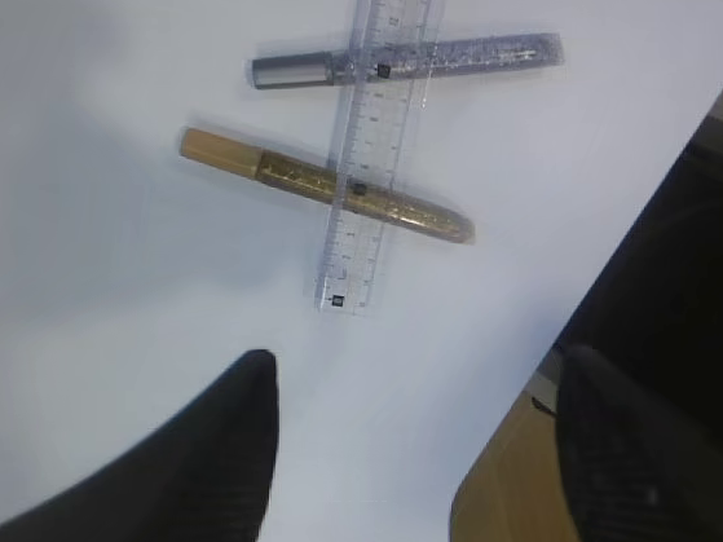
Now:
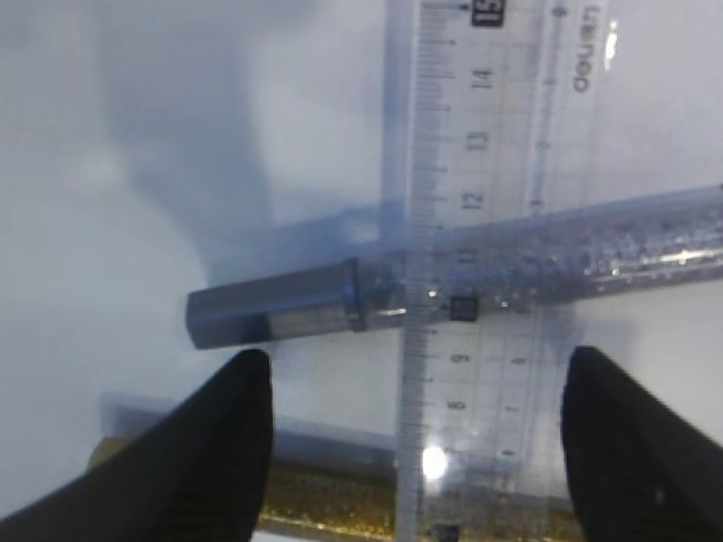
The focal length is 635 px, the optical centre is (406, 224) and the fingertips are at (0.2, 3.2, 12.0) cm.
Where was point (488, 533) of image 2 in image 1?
[378, 192]
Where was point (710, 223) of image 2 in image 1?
[482, 44]
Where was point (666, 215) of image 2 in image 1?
[466, 40]
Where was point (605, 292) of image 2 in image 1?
[438, 70]
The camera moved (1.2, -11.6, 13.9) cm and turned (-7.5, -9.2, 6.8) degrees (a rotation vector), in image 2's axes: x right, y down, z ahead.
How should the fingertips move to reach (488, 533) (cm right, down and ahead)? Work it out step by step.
Match in image 1: (378, 192)
Lens distortion: small
Without the rotation = (378, 192) rotated by (7.5, 9.2, -6.8) degrees = (472, 105)
Parallax in y = 105 - 533 = -428 px
Pixels from centre = 105 - 224 = -119 px
Depth = (focal length × move down - pixels from centre × move ahead) / parallax = (635 × (-11.6) - (-119) × 13.9) / (-428) = (-7366 - (-1654.1)) / (-428) = -5711.9 / (-428) = 13.3 cm
Right of the camera = (x - centre x) × depth / focal length = (488 - 406) × 13.3 / 635 = 1.7 cm
Down from the camera = (y - centre y) × depth / focal length = (533 - 224) × 13.3 / 635 = 6.5 cm
From the fingertips = (right, down, depth) - fingertips = (1.7, 6.5, 13.3) - (0.2, 3.2, 12.0) = (1.5, 3.3, 1.3) cm
Between the fingers? no
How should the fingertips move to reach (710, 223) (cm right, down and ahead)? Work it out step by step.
Match in image 1: (482, 44)
Lens distortion: small
Without the rotation = (482, 44) rotated by (7.5, 9.2, -6.8) degrees = (566, -72)
Parallax in y = -72 - 223 = -295 px
Pixels from centre = -72 - 224 = -296 px
Depth = (focal length × move down - pixels from centre × move ahead) / parallax = (635 × (-11.6) - (-296) × 13.9) / (-295) = (-7366 - (-4114.4)) / (-295) = -3251.6 / (-295) = 11.0 cm
Right of the camera = (x - centre x) × depth / focal length = (710 - 406) × 11.0 / 635 = 5.3 cm
Down from the camera = (y - centre y) × depth / focal length = (223 - 224) × 11.0 / 635 = 0.0 cm
From the fingertips = (right, down, depth) - fingertips = (5.3, 0.0, 11.0) - (0.2, 3.2, 12.0) = (5.1, -3.2, -1.0) cm
Between the fingers? no
